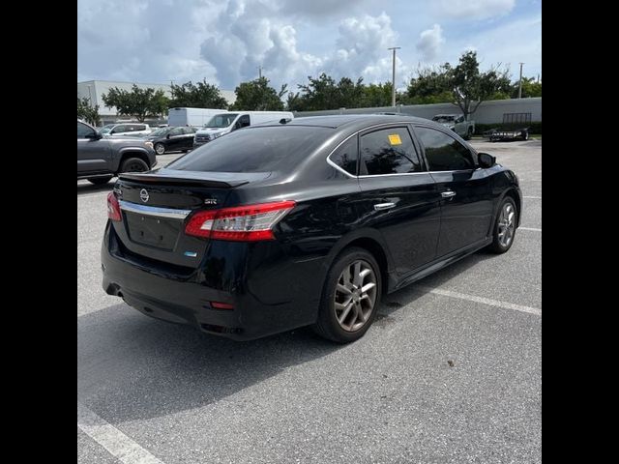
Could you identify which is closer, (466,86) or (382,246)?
(382,246)

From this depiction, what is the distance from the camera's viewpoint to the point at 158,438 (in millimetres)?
2445

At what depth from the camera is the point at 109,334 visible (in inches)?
144

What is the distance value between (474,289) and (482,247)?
32.3 inches

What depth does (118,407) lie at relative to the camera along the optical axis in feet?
8.94

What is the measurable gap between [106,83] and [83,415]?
7375 centimetres

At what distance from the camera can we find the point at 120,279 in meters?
3.29

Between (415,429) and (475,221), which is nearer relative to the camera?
(415,429)

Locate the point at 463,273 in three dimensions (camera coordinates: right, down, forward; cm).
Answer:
(162, 43, 492)

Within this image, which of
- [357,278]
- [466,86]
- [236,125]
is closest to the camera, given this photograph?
[357,278]

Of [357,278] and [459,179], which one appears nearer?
[357,278]

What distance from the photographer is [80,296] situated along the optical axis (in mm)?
4473

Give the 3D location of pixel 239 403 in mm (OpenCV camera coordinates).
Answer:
(-409, 1001, 2738)

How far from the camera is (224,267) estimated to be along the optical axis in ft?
8.87

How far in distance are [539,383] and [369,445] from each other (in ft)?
3.98

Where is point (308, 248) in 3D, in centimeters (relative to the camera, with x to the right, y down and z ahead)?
(-1, 11, 293)

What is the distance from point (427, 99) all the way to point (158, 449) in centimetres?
4944

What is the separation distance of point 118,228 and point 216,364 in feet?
3.95

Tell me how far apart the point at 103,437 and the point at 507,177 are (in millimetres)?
4697

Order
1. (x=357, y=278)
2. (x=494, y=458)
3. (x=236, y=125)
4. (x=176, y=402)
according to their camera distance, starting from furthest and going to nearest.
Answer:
(x=236, y=125) > (x=357, y=278) > (x=176, y=402) > (x=494, y=458)

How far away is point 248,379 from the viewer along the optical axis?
2994 mm

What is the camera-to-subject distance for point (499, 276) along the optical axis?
15.6 ft

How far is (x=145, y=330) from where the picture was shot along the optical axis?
373 centimetres
